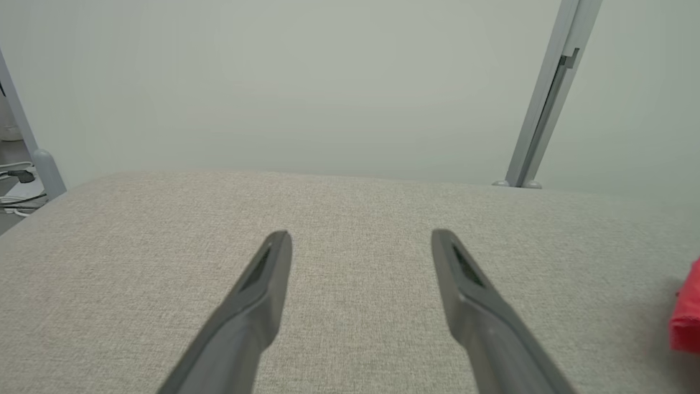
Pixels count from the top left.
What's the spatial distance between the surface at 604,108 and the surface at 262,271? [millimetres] About 777 millimetres.
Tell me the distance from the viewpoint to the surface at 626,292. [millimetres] About 254 millimetres.
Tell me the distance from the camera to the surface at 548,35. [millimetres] About 588 millimetres.
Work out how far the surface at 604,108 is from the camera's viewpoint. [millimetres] About 645 millimetres.
